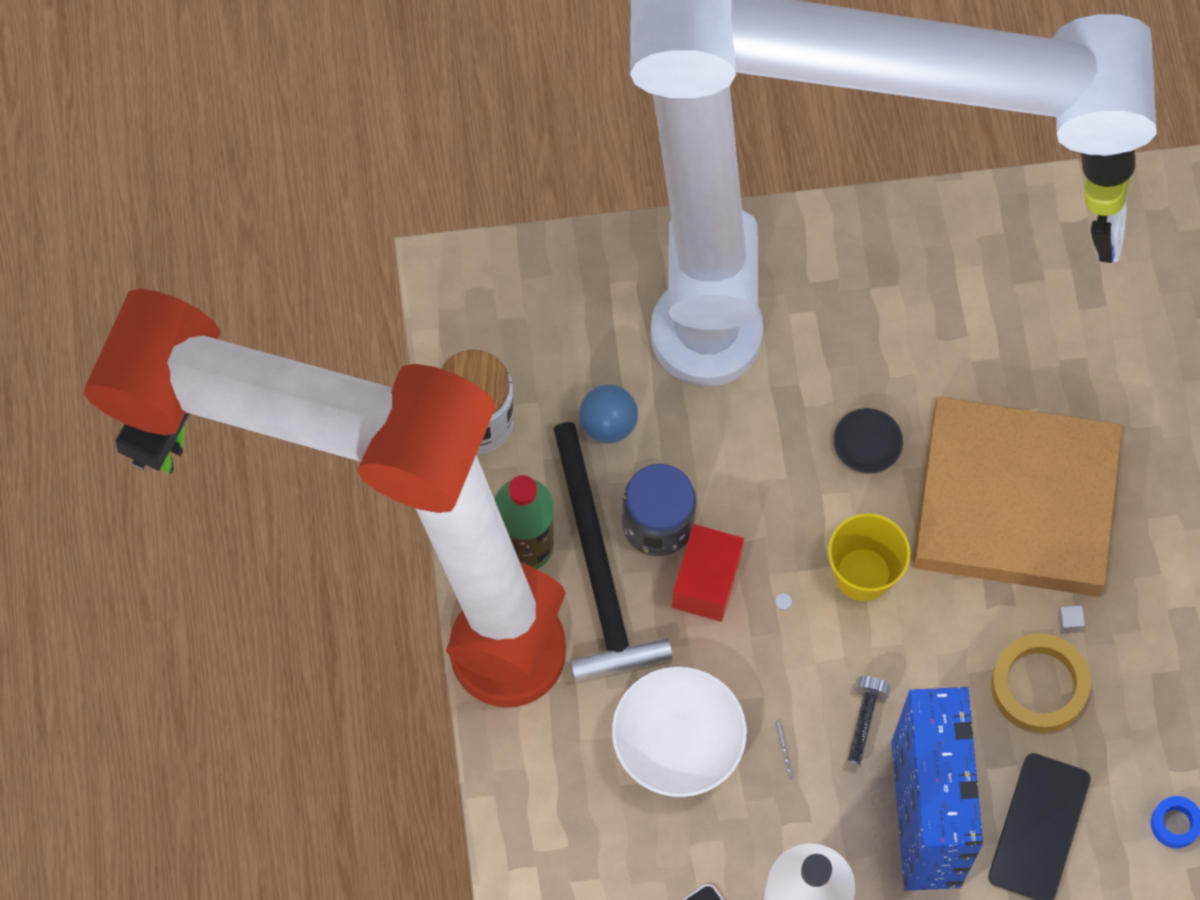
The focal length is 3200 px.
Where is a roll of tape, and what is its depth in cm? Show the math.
Location: (1165, 833)
Edges: (1175, 796), (1175, 847)
Apparent size = 847 - 796 = 51 px
Actual size: about 5.5 cm
Distance = focal length * actual size / apparent size = 3200 * 5.5 / 51 = 345.1 cm
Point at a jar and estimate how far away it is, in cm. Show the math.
Location: (658, 510)
Edges: (622, 510), (695, 510)
Apparent size = 695 - 622 = 73 px
Actual size: about 8.0 cm
Distance = focal length * actual size / apparent size = 3200 * 8.0 / 73 = 350.7 cm
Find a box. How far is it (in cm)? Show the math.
Location: (1018, 496)
Edges: (924, 482), (1112, 511)
Apparent size = sqrt((1112 - 924)^2 + (511 - 482)^2) = 190 px
Actual size: about 21.0 cm
Distance = focal length * actual size / apparent size = 3200 * 21.0 / 190 = 353.7 cm
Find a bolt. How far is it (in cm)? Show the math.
Location: (866, 712)
Edges: (855, 765), (874, 677)
Apparent size = sqrt((874 - 855)^2 + (765 - 677)^2) = 90 px
Actual size: about 9.8 cm
Distance = focal length * actual size / apparent size = 3200 * 9.8 / 90 = 348.4 cm
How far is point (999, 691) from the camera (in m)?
3.499
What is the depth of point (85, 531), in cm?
446.8
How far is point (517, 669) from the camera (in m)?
3.383
